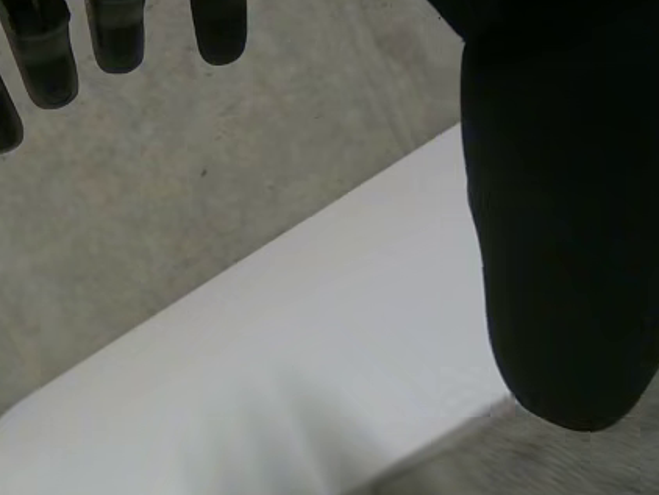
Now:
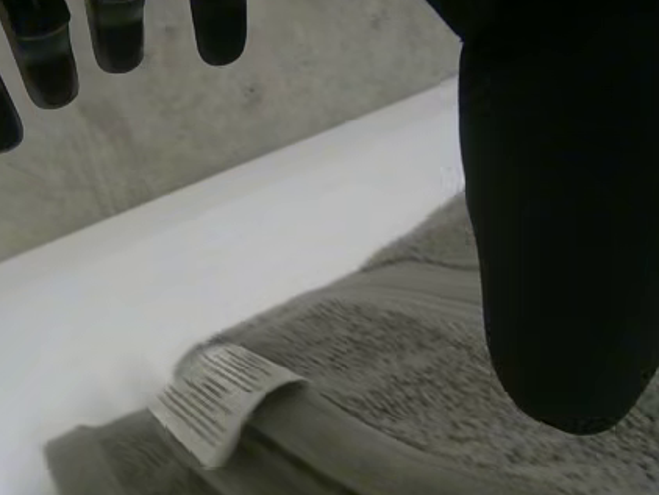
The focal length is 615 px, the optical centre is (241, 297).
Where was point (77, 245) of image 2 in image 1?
[396, 188]
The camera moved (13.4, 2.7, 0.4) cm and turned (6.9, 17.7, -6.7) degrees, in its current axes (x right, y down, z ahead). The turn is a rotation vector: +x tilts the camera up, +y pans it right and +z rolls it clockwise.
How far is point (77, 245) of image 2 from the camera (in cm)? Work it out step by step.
Same point in image 1: (396, 188)
Lens distortion: small
Without the rotation = (396, 188) rotated by (-6.9, -17.7, 6.7) degrees = (209, 273)
Disparity in x = 209 − 77 = 132 px
Pixels from centre = 209 − 241 = -32 px
Depth = (focal length × move right − pixels from centre × move ahead) ÷ disparity = (615 × 13.4 − (-32) × 0.4) ÷ 132 = (8241 − (-12.8)) ÷ 132 = 8253.8 ÷ 132 = 62.5 cm
